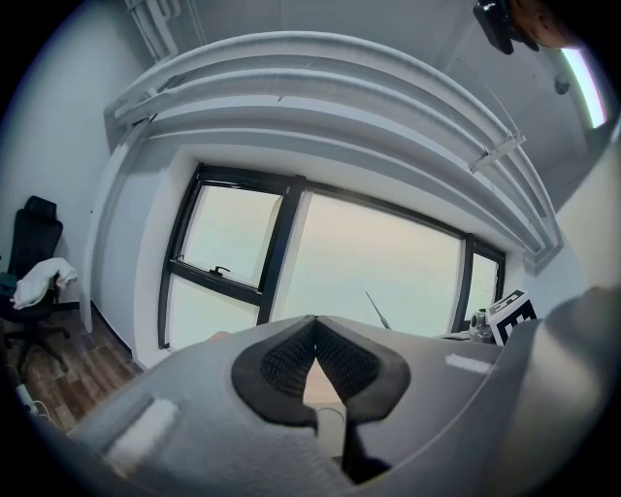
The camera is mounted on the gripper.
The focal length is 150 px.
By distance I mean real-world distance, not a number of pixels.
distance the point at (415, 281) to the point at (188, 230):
191.2 cm.
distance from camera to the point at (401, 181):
74.7 cm.
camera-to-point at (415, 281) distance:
101.2 cm.
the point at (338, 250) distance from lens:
103.0 cm.
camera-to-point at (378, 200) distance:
103.0 cm.
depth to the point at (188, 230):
102.0 cm.
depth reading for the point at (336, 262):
102.0 cm.
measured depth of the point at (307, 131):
78.0 cm.
